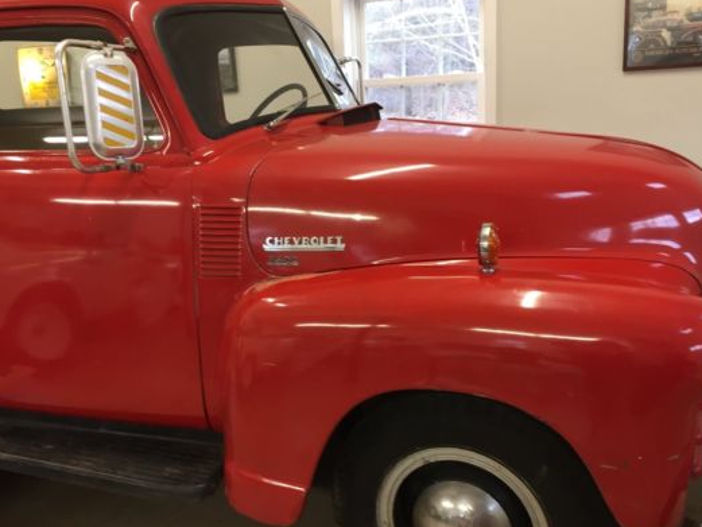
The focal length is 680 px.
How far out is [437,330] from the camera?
1.54m

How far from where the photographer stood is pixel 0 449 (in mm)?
2171

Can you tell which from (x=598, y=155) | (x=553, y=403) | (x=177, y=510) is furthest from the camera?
(x=177, y=510)

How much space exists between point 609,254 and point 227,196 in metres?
1.03

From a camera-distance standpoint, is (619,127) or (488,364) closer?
(488,364)

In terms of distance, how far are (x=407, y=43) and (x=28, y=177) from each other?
110 inches

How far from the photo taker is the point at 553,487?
160 cm

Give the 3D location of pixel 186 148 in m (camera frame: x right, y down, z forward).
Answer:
(-0.48, -0.33, 2.01)

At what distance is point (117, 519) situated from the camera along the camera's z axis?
2.54m

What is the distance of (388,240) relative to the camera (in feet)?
5.96

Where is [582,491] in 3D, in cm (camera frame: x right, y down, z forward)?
(55, 54, 160)

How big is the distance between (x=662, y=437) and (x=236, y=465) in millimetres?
1059

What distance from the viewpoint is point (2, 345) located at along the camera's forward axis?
221 centimetres

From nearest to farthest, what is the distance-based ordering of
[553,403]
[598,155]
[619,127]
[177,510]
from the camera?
[553,403] → [598,155] → [177,510] → [619,127]

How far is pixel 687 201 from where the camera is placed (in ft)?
5.83

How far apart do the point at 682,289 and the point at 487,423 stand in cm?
55

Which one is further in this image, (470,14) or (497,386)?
(470,14)

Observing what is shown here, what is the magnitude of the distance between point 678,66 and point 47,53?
3.03m

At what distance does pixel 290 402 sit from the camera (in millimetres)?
1712

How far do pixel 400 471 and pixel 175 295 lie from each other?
806mm

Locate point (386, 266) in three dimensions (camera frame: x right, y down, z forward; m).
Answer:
(0.09, 0.01, 1.79)

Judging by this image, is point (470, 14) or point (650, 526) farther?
point (470, 14)

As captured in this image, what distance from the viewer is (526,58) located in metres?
3.88
